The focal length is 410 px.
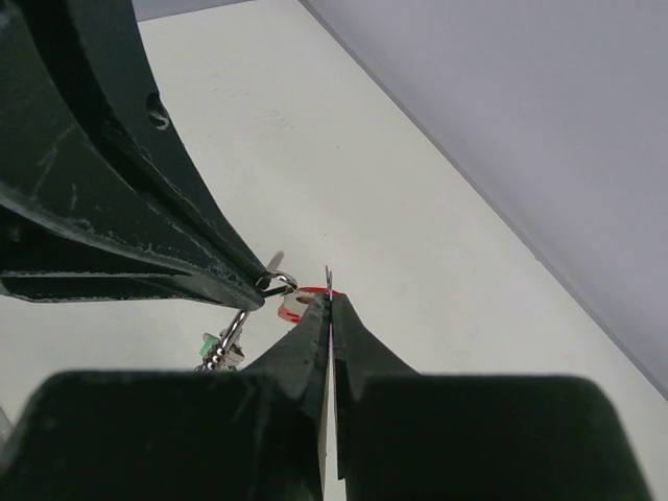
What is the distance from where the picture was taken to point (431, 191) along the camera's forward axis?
683 mm

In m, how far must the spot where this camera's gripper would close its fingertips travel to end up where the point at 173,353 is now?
0.355

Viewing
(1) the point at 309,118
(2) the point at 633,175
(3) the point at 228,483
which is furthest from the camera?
(1) the point at 309,118

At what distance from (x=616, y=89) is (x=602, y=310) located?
0.360 m

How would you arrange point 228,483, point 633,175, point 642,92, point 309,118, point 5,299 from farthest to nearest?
point 309,118
point 633,175
point 642,92
point 5,299
point 228,483

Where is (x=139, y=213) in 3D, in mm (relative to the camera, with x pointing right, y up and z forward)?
(-48, 10, 99)

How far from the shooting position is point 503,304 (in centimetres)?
62.6

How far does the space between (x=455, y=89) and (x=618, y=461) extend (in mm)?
738

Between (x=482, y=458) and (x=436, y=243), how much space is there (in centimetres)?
62.5

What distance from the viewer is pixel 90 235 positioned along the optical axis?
0.283ft

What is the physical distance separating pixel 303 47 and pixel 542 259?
0.573 m

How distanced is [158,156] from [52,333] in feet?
1.348

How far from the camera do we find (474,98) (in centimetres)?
66.7

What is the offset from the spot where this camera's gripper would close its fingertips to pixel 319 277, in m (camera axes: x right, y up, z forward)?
(-0.020, -0.014, 0.396)

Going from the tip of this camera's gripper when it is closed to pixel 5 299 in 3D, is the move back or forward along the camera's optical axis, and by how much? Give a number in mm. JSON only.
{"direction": "forward", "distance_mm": 265}

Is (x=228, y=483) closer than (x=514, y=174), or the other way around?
(x=228, y=483)

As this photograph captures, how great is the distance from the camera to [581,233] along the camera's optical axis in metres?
0.647

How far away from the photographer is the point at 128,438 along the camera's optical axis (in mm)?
31

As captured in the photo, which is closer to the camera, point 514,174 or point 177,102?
point 177,102

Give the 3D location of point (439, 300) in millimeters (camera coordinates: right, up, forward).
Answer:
(152, -68, 592)

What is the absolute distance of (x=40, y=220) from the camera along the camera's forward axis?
7.6cm

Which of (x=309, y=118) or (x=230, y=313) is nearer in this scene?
(x=230, y=313)

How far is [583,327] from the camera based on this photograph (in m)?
0.661

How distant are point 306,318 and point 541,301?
64.2 cm

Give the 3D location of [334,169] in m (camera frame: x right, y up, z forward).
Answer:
(-0.002, 0.131, 0.637)

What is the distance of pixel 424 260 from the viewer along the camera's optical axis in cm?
61.5

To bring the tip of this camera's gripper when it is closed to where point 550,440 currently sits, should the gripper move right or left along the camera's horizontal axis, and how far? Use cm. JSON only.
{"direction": "right", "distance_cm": 1.8}
